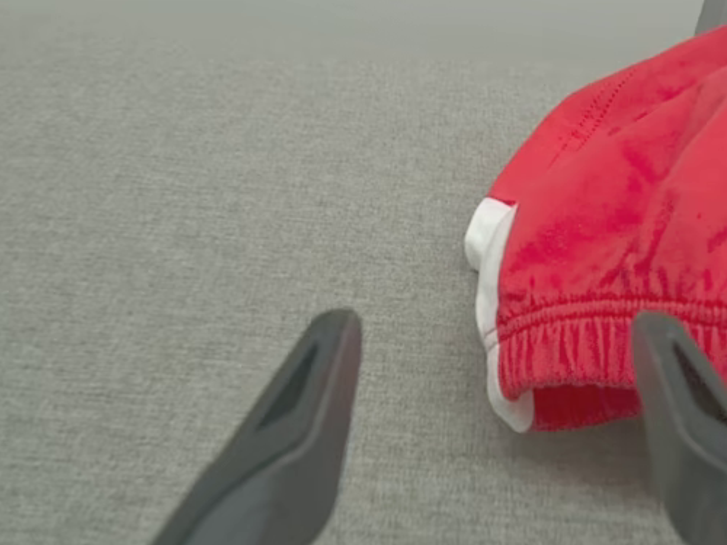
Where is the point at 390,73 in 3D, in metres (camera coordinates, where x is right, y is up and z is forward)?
(0.014, 0.096, 0.351)

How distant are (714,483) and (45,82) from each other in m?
0.339

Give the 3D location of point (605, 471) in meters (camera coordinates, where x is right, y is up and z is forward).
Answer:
(0.060, -0.050, 0.171)

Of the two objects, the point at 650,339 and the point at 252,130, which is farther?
the point at 252,130

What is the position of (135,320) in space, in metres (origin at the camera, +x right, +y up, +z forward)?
(-0.062, -0.013, 0.218)

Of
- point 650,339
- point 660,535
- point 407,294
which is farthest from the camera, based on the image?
point 407,294

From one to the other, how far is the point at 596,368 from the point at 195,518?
0.094 meters

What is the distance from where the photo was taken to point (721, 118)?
0.513 ft

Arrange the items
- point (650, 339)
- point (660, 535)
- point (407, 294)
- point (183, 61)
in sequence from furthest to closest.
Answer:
point (183, 61)
point (407, 294)
point (660, 535)
point (650, 339)

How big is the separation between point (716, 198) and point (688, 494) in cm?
8.9

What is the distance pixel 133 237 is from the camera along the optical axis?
0.247 meters

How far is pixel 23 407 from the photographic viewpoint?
0.647 ft

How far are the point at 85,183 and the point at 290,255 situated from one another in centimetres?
8.3

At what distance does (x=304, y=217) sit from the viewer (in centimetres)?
25.4

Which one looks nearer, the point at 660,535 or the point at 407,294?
the point at 660,535

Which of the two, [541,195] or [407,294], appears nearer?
[541,195]

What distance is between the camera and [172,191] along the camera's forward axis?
0.268 m

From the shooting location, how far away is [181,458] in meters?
0.182

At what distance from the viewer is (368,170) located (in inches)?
10.89

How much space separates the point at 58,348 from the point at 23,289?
0.029m

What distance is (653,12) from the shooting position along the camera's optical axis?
625mm

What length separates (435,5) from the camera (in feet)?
2.170
